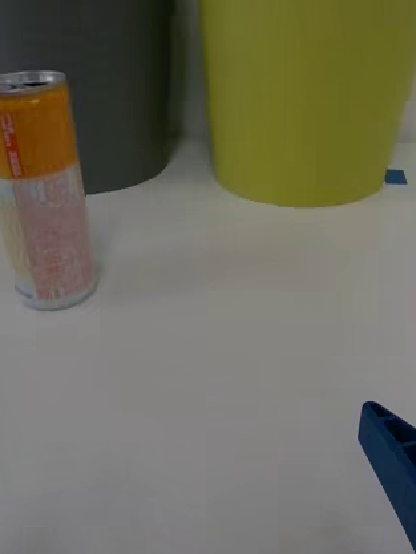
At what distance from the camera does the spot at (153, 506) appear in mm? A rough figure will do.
Roughly 204 millimetres.
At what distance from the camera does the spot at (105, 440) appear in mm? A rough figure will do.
Roughly 232 millimetres.
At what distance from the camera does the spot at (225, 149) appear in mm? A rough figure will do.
Roughly 456 millimetres.
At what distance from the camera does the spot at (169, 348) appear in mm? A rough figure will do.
Roughly 287 millimetres.
